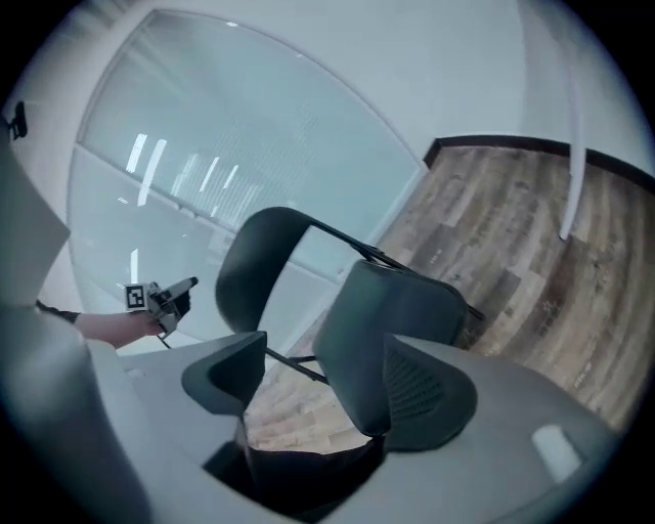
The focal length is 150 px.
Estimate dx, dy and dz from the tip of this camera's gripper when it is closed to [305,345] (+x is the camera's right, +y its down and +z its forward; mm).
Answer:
(-182, 714, 1184)

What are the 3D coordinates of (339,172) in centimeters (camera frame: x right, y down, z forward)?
(7.6, -52.3, 84.5)

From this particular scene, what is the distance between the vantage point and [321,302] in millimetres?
1233

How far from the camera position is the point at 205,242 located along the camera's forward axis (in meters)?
0.80

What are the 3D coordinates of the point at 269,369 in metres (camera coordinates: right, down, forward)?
(-0.680, 1.314, 1.572)

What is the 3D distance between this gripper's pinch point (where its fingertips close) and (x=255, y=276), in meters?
0.40

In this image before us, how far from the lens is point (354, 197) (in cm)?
93.6

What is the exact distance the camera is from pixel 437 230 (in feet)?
2.50

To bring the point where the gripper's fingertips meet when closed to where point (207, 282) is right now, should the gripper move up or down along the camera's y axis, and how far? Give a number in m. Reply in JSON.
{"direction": "down", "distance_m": 0.102}

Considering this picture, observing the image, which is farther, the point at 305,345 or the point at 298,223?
the point at 305,345

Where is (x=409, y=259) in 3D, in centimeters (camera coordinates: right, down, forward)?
(49.3, -0.7, 85.0)

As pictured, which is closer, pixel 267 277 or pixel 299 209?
pixel 267 277

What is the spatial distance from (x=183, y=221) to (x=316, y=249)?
84.8cm

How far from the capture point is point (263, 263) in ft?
1.45

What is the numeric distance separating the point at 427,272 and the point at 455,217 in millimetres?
353

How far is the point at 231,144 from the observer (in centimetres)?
63.0

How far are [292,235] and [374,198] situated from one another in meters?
0.76

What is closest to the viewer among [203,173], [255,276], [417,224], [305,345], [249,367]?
[249,367]

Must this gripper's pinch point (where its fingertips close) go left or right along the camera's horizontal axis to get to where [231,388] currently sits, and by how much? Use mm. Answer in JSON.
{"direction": "left", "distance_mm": 35}

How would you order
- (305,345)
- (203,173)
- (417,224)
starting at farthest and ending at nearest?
(305,345) > (417,224) > (203,173)

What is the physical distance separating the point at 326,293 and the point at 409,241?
2.339ft

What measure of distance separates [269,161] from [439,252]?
3.373 ft

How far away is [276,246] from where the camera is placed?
1.449 ft

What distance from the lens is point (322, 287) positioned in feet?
3.83

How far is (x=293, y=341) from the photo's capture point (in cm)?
135.9

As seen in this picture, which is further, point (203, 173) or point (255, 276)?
point (203, 173)

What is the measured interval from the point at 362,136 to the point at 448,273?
90.3 centimetres
